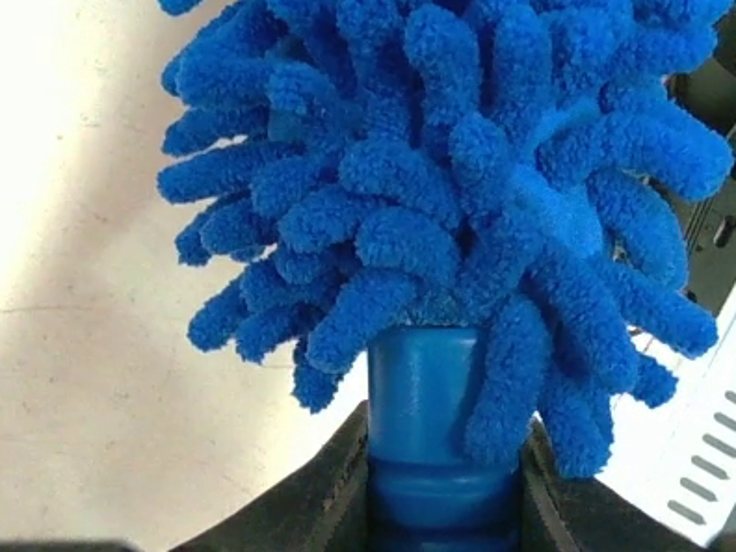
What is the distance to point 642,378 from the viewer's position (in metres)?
0.106

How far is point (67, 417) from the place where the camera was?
32.2cm

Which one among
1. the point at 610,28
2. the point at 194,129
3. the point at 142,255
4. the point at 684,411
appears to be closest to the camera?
the point at 610,28

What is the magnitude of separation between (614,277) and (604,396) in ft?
0.059

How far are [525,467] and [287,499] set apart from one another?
0.036 meters

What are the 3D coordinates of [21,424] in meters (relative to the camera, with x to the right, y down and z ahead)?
(-0.146, 0.064, 0.323)

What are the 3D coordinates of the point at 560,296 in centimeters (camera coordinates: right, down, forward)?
(2.7, 0.3, 9.9)

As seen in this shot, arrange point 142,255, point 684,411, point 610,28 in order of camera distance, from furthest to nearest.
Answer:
point 142,255, point 684,411, point 610,28

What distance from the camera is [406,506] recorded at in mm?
105

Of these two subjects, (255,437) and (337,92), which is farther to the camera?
(255,437)

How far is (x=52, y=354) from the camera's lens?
32.7 cm

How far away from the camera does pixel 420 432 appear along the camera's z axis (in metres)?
0.105

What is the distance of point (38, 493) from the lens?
31.8 centimetres

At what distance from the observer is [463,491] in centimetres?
10.4

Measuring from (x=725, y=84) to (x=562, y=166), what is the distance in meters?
0.229

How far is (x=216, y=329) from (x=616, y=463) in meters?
0.238

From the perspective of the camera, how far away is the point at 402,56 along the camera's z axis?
102 millimetres

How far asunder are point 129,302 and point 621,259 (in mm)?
262

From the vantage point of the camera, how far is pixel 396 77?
10.3cm

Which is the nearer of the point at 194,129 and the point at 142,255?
the point at 194,129

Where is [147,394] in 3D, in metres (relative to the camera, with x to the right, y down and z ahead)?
(-0.094, 0.052, 0.322)

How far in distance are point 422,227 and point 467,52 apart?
0.023 m

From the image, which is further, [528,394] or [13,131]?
[13,131]
